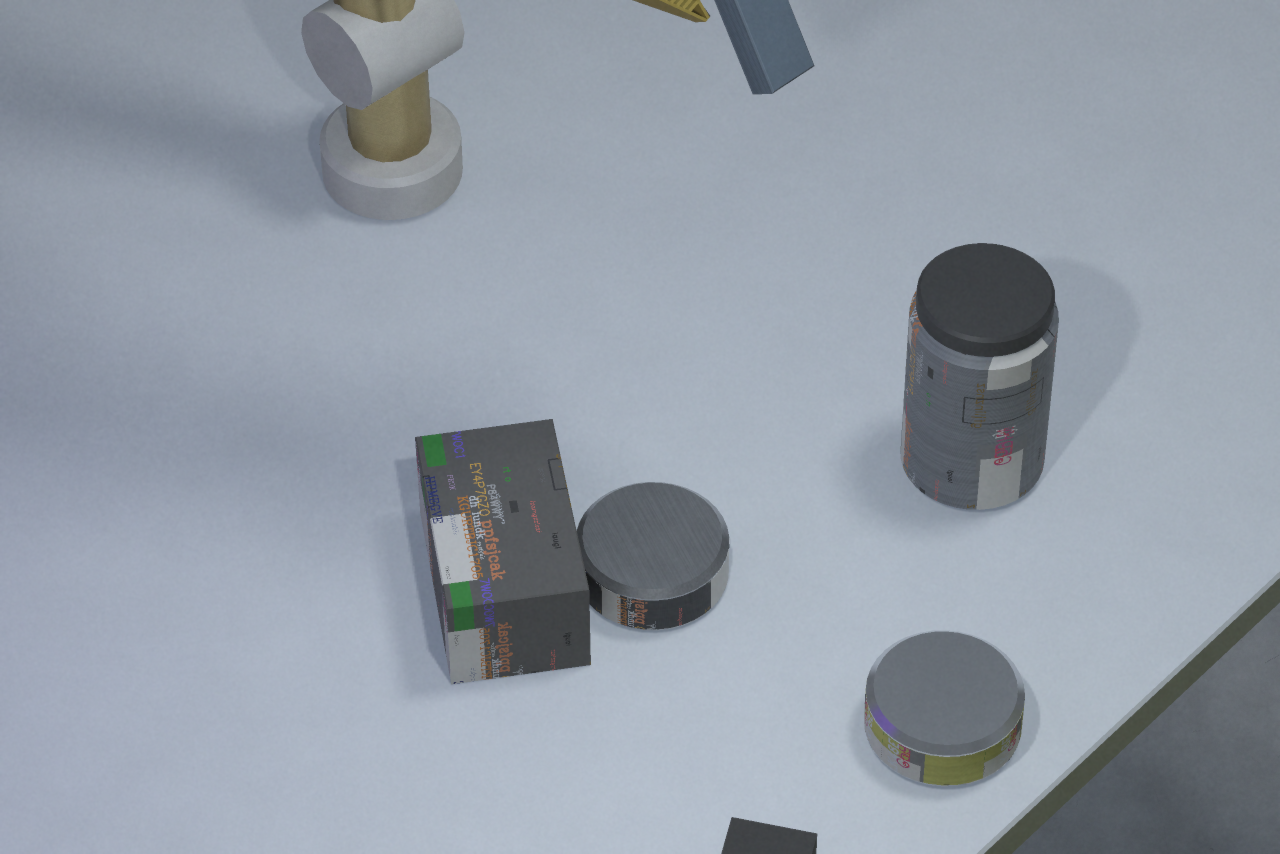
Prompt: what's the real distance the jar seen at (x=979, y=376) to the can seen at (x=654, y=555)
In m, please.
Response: 0.20 m

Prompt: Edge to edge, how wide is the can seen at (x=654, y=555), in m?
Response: 0.08 m

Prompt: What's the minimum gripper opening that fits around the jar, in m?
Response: 0.08 m

